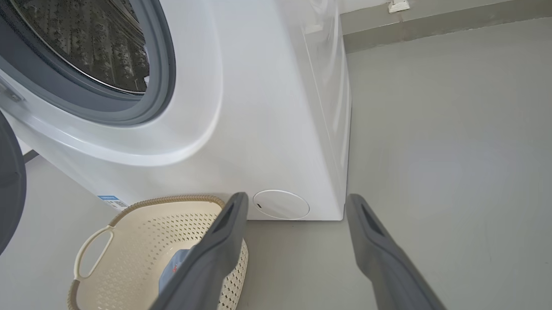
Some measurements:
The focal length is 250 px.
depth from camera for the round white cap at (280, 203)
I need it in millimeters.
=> Estimated at 474 mm.
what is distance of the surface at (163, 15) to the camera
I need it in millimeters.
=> The camera is 270 mm from the surface at (163, 15).
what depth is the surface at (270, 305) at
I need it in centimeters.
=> Looks like 43.0 cm.
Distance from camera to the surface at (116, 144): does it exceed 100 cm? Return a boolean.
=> False
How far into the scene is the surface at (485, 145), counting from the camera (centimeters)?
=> I'd say 48.1 cm.
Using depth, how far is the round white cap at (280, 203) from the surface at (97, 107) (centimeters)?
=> They're about 36.7 cm apart.
